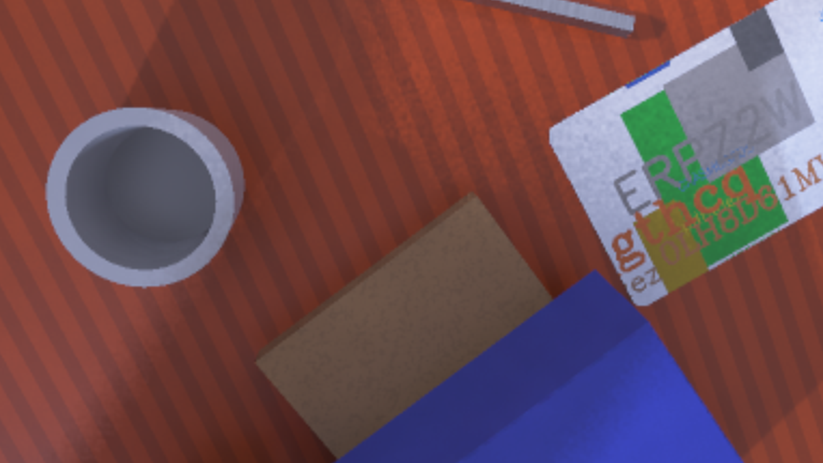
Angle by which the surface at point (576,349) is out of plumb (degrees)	11
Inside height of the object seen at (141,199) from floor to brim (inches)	1
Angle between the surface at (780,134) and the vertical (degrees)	90
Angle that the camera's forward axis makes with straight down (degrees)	10
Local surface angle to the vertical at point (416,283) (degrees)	90
